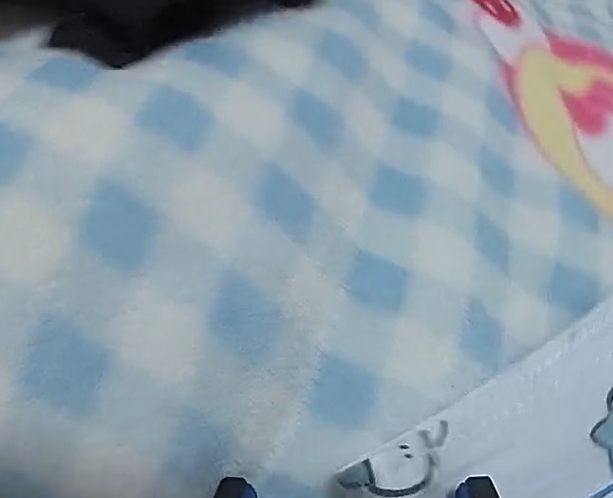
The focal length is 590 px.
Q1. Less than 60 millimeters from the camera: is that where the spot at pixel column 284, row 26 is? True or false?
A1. False.

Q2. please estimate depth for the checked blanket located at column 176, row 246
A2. Roughly 110 millimeters.

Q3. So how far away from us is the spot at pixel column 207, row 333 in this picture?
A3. Roughly 105 millimeters.

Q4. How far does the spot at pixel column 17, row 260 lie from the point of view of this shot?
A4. Roughly 95 millimeters.

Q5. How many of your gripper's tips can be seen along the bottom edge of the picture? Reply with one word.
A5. Two

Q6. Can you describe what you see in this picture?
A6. A soft blue and white checked fabric fills most of the view, with part of a pink and yellow design at the upper right, a dark object at the upper left, and a white fabric with cartoon drawings at the lower right.

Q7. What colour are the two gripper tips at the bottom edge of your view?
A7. The gripper tips are dark, close to black with a hint of blue.

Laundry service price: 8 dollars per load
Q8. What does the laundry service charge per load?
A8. The laundry service charges 8 dollars per load.

